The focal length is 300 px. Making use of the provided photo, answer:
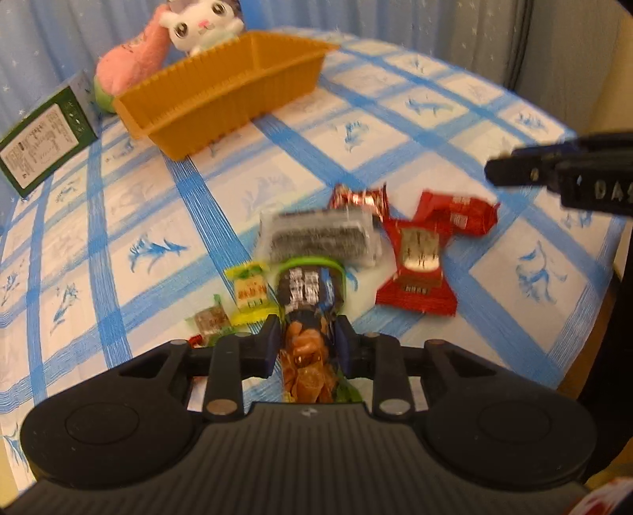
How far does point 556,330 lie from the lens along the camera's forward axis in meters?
0.15

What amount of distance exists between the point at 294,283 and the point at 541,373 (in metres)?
0.18

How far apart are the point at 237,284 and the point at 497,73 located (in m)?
1.36

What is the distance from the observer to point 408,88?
1.163 ft

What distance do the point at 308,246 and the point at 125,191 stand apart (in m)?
0.25

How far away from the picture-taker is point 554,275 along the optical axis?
6.91 inches

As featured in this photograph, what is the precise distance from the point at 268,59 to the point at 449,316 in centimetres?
45.7

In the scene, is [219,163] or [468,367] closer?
[468,367]

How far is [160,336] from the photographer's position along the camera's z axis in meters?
0.19

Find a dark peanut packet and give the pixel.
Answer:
[306, 305]

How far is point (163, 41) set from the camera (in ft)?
1.38

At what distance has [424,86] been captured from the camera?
356mm

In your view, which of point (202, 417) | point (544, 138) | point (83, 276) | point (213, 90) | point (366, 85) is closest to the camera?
point (202, 417)

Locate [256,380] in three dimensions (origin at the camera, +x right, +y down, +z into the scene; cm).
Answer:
(-3.2, 8.0, 16.8)

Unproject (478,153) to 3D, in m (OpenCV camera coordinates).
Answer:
(0.180, -0.103, 0.263)

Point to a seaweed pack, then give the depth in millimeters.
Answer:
[320, 238], 201 millimeters

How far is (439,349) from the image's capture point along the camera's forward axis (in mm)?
86

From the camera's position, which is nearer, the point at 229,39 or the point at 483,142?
the point at 483,142

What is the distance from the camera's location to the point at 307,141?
11.87 inches

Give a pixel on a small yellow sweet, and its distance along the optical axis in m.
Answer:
(249,291), 0.192 m
